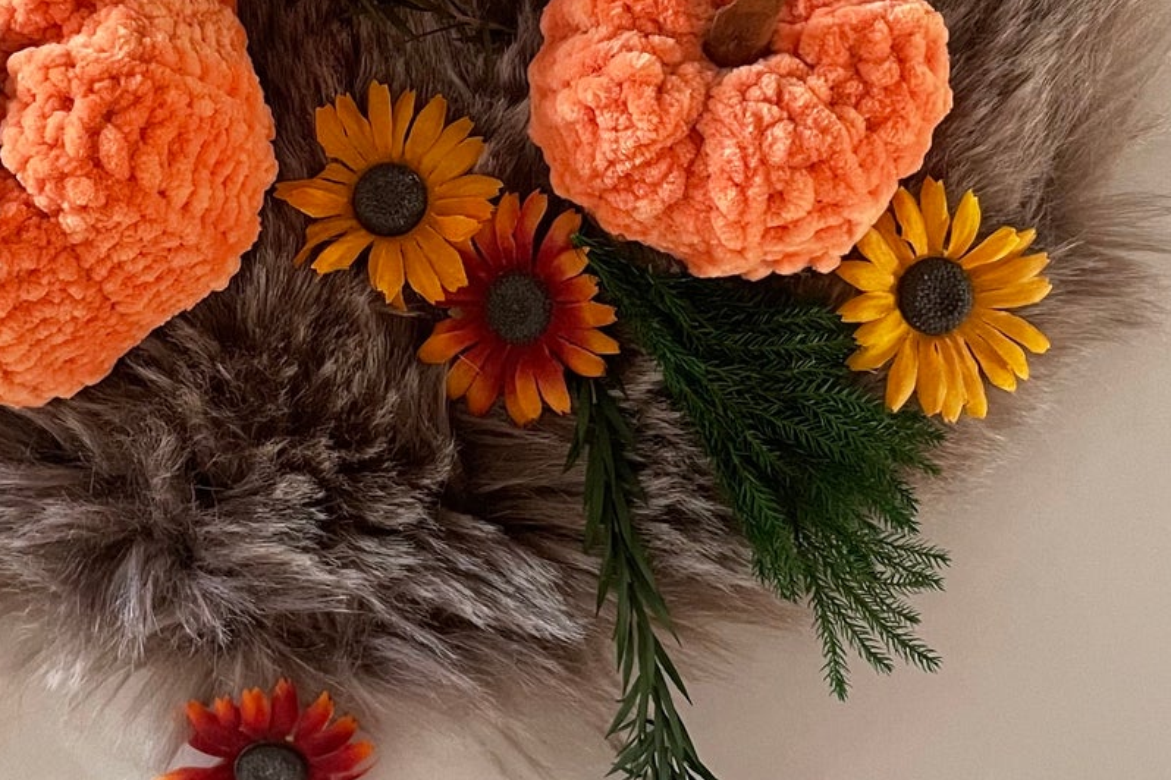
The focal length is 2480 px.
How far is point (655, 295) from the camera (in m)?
0.589
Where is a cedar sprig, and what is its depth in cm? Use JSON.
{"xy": [640, 669], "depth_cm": 59.8}
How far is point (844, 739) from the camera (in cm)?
65.6
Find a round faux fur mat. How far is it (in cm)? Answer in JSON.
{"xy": [289, 361], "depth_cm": 58.6}
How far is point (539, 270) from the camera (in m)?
0.592
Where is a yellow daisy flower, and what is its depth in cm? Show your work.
Location: (942, 302)
Endpoints: (923, 181), (960, 418)
Size in pixels = sqrt((960 - 923)^2 + (418 - 181)^2) = 240 px
Actual size: about 5.8 cm
Distance from the camera = focal length * actual size / size in pixels = 2480 * 5.8 / 240 = 59.9 cm
